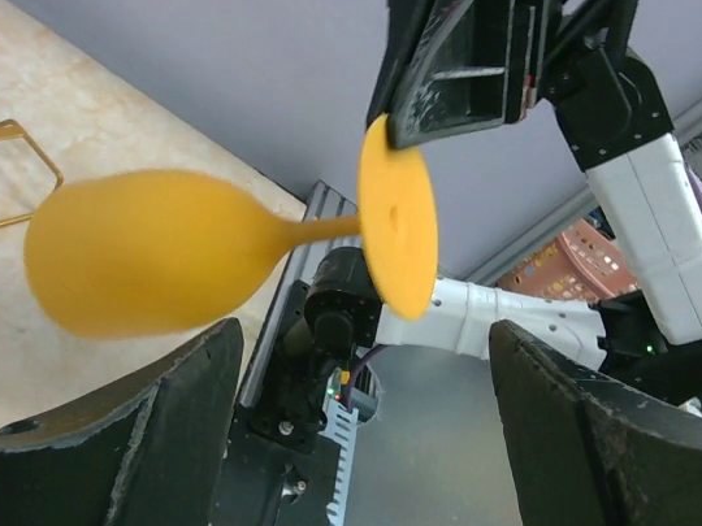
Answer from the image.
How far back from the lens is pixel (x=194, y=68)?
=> The depth is 66.3 centimeters.
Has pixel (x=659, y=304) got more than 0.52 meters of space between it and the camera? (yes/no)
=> no
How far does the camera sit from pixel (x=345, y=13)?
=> About 60.2 centimeters.
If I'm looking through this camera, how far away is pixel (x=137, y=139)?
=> Around 58.9 centimeters.
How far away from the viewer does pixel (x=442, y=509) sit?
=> About 53.4 centimeters from the camera.
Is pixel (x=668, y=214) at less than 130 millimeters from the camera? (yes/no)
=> no
